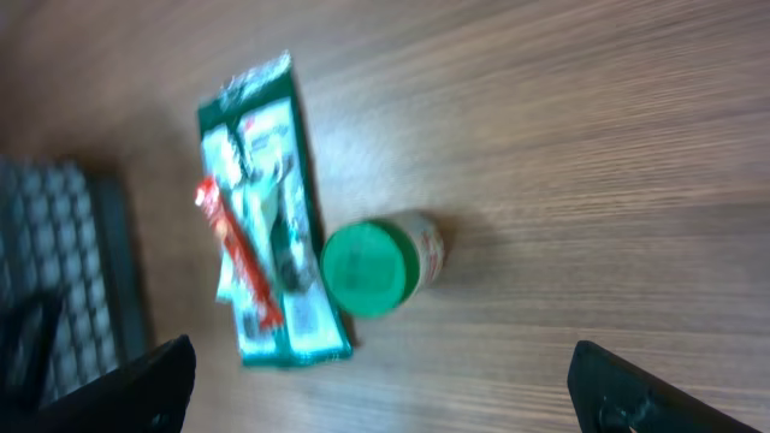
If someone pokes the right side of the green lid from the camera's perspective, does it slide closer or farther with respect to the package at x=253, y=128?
closer
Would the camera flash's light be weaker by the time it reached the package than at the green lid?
yes
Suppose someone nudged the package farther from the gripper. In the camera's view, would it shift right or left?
left
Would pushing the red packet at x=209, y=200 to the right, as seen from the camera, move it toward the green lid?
yes
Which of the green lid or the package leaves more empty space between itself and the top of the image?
the green lid
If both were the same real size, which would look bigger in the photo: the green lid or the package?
the green lid
